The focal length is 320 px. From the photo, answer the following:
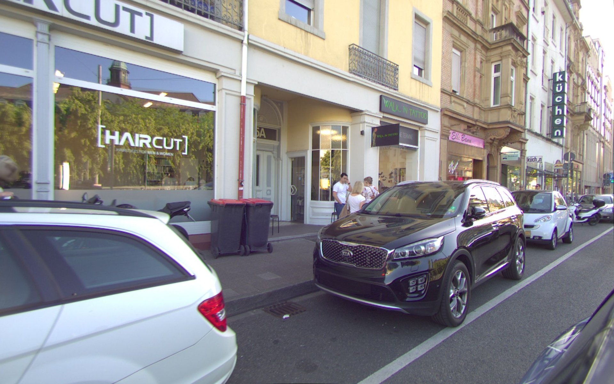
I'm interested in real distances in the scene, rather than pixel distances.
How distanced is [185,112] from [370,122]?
6.19 m

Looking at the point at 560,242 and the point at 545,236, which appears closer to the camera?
the point at 545,236

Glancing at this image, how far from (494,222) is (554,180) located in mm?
27512

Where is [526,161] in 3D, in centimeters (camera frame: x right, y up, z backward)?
(1430, 163, -2028)

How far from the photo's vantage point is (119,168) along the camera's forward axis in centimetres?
999

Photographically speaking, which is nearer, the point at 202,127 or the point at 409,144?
the point at 202,127

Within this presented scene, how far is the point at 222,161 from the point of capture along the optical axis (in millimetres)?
6708

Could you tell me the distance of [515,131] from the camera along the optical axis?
1660 centimetres

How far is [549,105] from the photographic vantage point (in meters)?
23.8

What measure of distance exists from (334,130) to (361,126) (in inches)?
92.6

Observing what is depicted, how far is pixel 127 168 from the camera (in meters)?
10.1

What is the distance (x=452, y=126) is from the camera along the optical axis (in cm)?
1335

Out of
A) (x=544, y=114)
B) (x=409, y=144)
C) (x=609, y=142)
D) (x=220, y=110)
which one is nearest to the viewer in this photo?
(x=220, y=110)

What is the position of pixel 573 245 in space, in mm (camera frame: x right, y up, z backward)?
(7407, -1507, -8694)

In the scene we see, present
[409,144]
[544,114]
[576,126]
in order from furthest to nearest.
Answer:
[576,126] > [544,114] > [409,144]

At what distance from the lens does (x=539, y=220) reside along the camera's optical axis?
840 centimetres

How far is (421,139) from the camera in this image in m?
12.3

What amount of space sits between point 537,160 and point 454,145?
1310 centimetres

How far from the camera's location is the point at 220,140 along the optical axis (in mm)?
6749

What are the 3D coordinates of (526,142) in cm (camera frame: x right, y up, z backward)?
(1421, 279, -2013)

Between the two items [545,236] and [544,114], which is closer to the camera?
[545,236]

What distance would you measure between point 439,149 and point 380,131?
4.40m

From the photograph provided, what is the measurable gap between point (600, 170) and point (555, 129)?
87.3 ft
